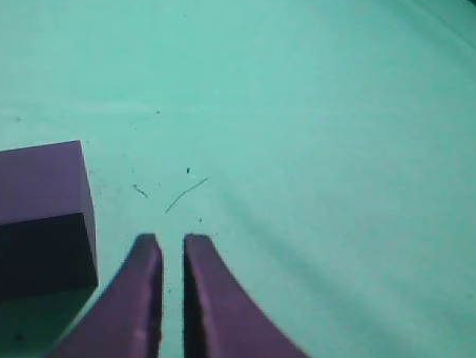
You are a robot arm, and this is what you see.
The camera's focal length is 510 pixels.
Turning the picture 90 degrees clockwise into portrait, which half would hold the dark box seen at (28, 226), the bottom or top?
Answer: top
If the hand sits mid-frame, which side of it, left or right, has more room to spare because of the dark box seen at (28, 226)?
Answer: right
